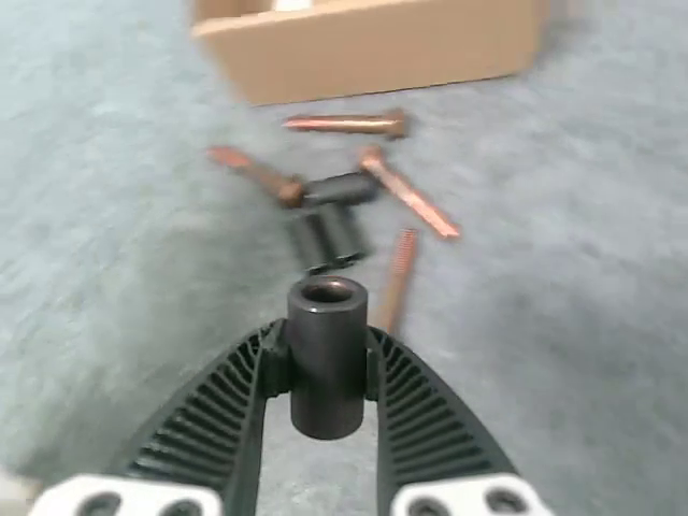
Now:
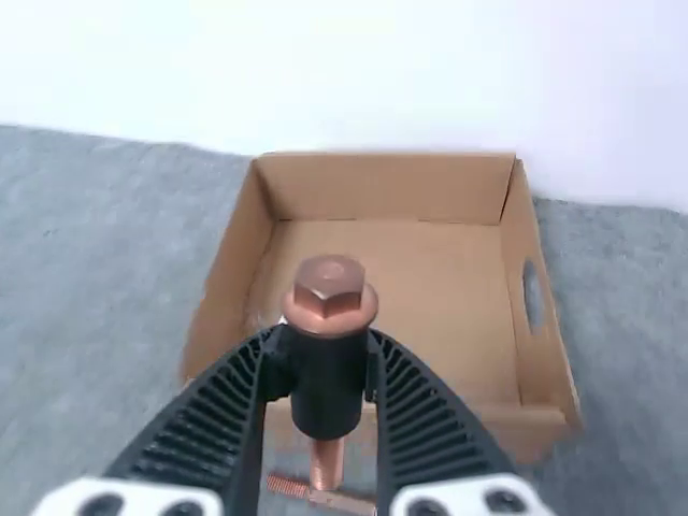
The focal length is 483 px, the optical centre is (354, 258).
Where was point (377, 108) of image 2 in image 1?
out of view
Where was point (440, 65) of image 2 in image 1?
out of view
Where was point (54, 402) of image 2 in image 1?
[102, 103]
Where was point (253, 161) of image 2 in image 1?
out of view
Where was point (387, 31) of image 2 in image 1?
out of view
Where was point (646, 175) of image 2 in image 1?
out of view
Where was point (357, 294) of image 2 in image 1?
moved
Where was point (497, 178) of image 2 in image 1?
out of view
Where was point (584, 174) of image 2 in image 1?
out of view
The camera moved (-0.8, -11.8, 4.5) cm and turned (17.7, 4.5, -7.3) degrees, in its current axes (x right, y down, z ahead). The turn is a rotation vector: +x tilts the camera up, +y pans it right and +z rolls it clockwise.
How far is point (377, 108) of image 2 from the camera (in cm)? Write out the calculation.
In image 1: out of view, so can't triangulate
Estimated depth ~ 39.0 cm
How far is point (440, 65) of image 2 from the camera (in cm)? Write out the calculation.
In image 1: out of view, so can't triangulate
Estimated depth ~ 35.1 cm
